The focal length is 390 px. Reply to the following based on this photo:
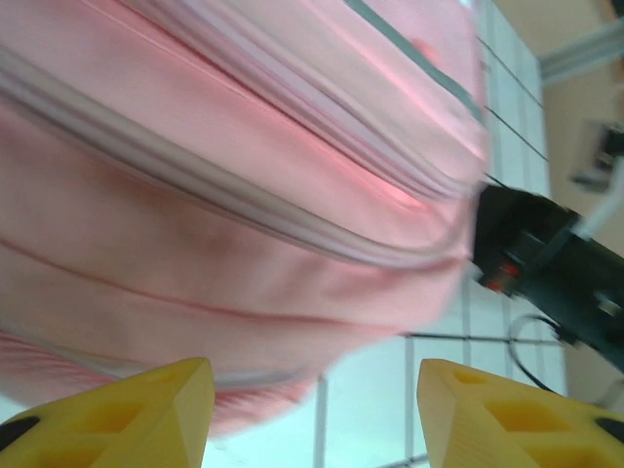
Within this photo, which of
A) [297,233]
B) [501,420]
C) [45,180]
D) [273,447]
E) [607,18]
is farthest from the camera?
[607,18]

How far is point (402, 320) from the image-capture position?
175 millimetres

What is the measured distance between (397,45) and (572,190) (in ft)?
2.208

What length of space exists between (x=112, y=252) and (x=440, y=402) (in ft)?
0.340

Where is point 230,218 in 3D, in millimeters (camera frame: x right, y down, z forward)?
(-26, -6, 129)

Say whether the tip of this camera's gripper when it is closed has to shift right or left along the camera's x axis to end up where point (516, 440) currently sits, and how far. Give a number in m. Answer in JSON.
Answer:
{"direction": "right", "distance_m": 0.030}

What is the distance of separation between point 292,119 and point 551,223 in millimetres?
189

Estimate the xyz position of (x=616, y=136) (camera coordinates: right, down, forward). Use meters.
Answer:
(0.187, -0.061, 0.233)

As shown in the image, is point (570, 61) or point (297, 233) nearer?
point (297, 233)

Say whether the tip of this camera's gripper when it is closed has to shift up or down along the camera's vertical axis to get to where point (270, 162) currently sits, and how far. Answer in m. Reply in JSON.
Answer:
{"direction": "up", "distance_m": 0.058}

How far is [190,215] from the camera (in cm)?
12.6

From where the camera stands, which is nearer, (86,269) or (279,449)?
(86,269)

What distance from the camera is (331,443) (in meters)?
0.257

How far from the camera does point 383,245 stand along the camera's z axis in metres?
0.156

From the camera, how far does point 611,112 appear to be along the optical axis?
66.2cm

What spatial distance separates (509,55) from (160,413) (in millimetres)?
701

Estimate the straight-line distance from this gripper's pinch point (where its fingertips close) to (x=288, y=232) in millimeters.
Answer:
55

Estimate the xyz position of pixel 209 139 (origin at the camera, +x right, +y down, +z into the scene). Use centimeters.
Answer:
(-3.0, -2.9, 11.6)

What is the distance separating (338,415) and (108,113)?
0.780 feet

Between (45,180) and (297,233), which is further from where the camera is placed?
(297,233)

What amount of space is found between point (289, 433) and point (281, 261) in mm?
147

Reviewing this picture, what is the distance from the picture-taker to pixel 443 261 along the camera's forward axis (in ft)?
0.603

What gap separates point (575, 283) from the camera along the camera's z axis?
0.757 ft

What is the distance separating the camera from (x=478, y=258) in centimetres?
26.2

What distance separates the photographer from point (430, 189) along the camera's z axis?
17.1 cm

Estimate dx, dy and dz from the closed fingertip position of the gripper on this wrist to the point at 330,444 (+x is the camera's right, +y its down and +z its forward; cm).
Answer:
(1.2, 10.5, 16.3)

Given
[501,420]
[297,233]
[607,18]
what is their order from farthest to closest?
[607,18] > [297,233] > [501,420]
